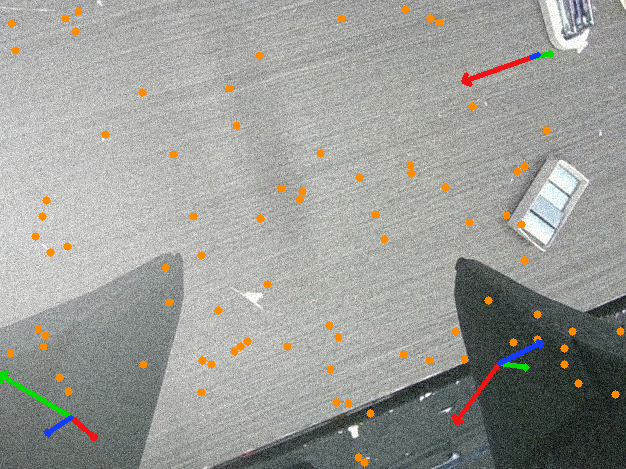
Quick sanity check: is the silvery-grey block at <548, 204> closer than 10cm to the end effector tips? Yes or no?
No
